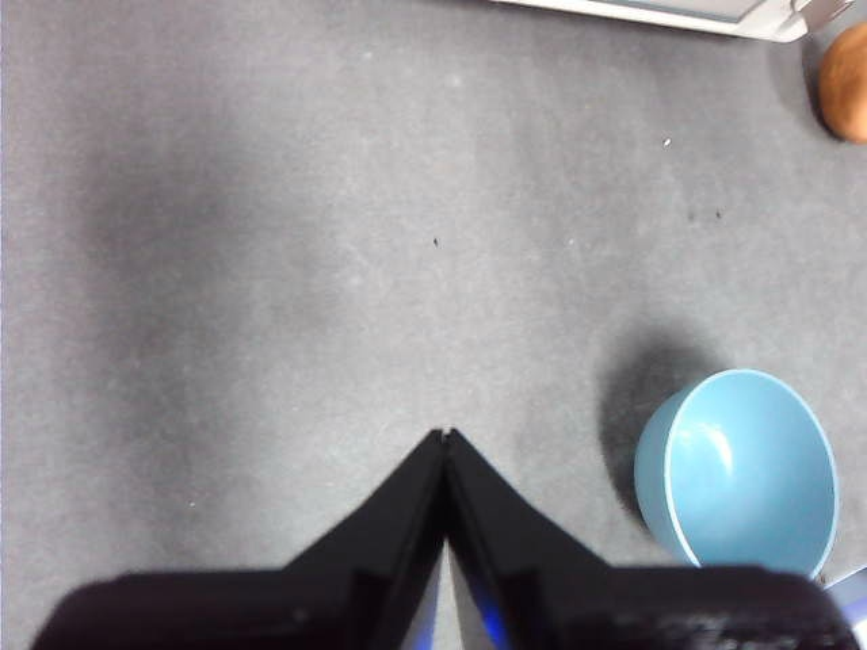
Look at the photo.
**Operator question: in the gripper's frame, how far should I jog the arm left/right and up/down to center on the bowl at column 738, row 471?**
17.6 cm to the right; 14.1 cm down

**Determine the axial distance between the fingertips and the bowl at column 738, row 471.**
21.1 cm

